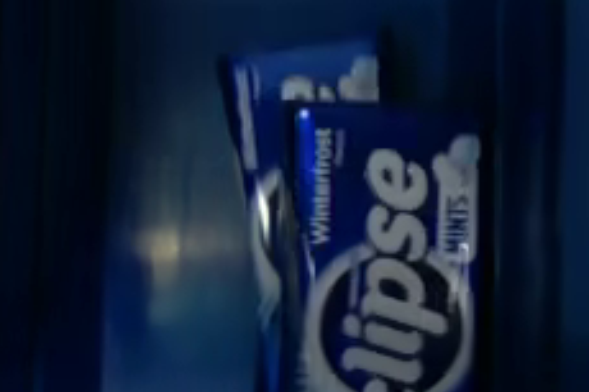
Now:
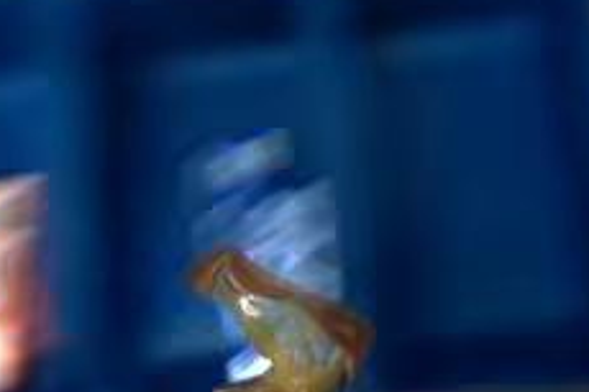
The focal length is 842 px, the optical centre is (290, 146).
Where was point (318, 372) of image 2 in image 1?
moved
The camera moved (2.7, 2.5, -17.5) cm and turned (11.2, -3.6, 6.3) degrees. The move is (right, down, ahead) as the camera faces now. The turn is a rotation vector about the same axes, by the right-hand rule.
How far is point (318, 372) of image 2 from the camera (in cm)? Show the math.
In image 1: it moved, so can't triangulate
Depth by eye ~ 9.0 cm
